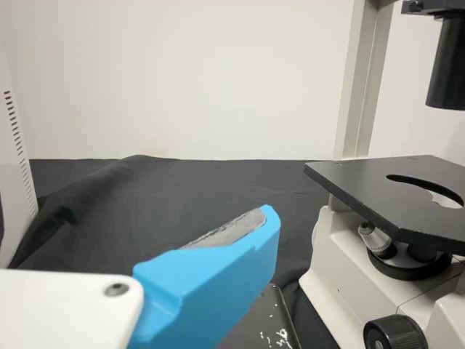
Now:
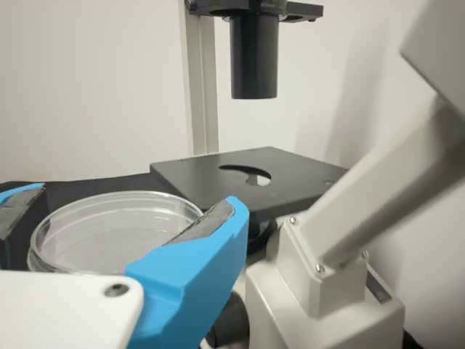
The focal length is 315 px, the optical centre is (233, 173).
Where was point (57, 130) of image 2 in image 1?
[184, 113]
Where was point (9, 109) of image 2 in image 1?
[148, 90]
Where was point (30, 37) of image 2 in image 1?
[173, 24]
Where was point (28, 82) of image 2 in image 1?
[166, 67]
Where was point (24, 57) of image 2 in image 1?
[165, 43]
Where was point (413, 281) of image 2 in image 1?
out of view
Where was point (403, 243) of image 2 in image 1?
out of view
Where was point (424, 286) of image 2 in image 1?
out of view
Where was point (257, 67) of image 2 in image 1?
out of view
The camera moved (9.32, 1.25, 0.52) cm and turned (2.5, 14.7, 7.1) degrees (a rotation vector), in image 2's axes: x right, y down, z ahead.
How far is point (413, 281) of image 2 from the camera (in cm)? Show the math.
In image 1: out of view, so can't triangulate
Depth ≈ 37.2 cm
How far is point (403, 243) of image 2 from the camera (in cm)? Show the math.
In image 1: out of view, so can't triangulate
Depth ≈ 37.4 cm
